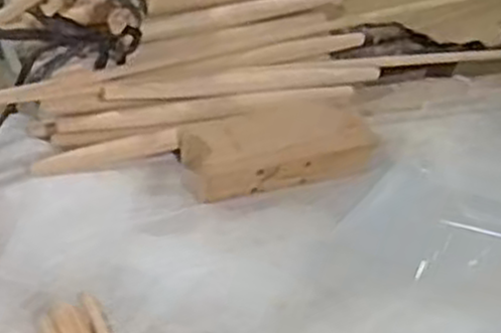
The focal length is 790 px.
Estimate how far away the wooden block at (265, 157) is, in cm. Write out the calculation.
Edges: (181, 164), (370, 128)
Real size ≈ 22.0 cm
Size in the image = √((370 - 181)² + (164 - 128)²) = 192 px
Distance from the camera = focal length × real size / size in the image = 790 × 22.0 / 192 = 90.5 cm
